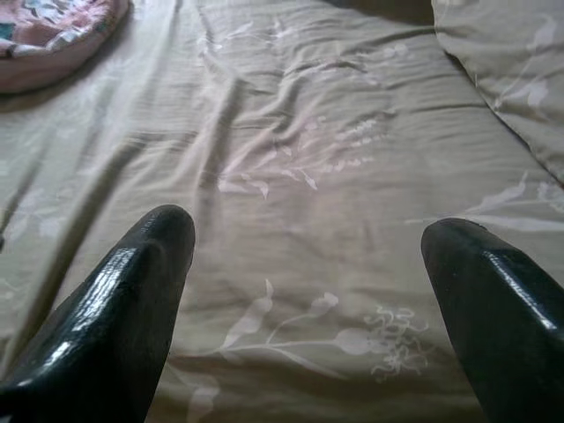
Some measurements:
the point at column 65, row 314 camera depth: 0.06 meters.
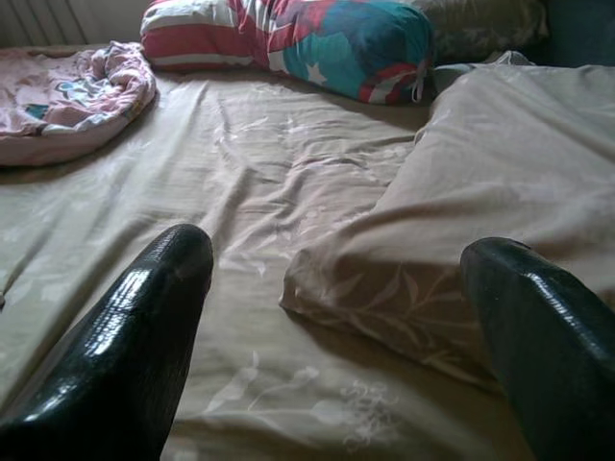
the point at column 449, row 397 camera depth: 0.33 meters.
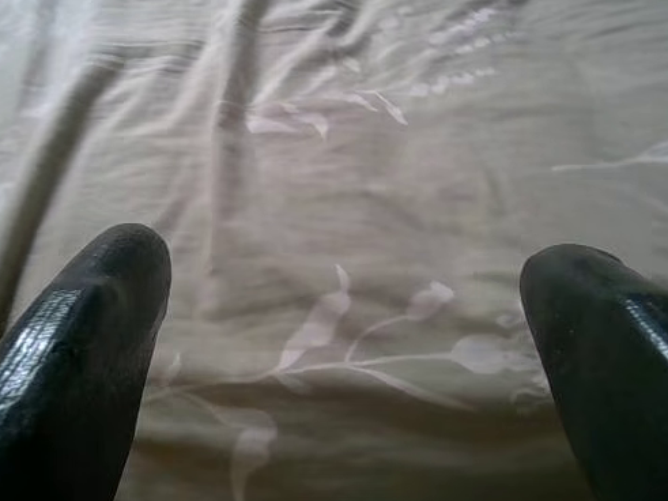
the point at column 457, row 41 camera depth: 0.42 meters.
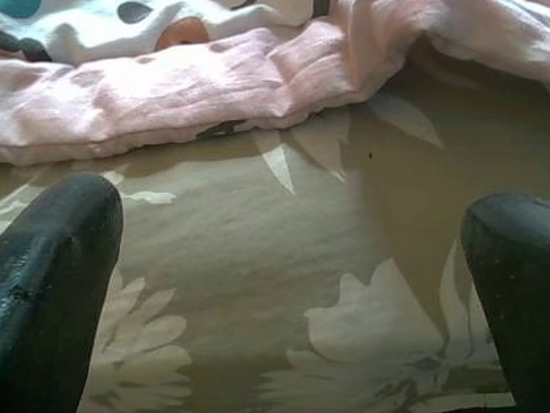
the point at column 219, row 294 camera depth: 0.22 meters.
